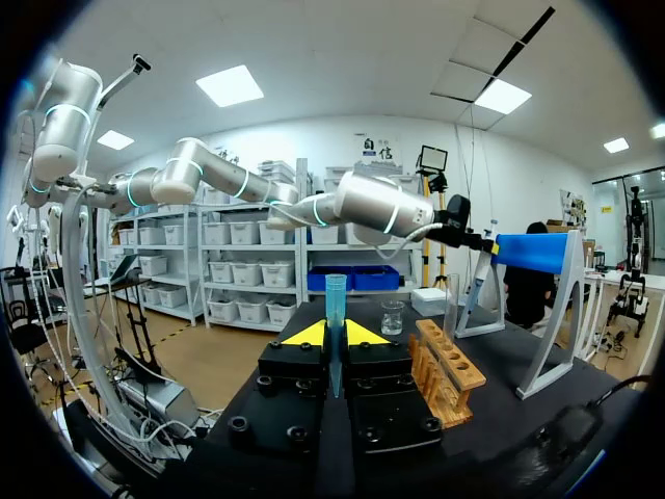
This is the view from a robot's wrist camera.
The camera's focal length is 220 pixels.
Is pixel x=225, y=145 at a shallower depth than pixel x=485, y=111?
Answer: No
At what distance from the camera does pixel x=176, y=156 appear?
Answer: Around 0.45 meters
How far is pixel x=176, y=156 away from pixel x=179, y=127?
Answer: Around 2.96 meters
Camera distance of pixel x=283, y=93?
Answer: Around 1.99 meters
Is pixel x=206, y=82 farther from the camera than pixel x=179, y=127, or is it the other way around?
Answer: Pixel x=179, y=127
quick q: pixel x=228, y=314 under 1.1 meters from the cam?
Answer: No
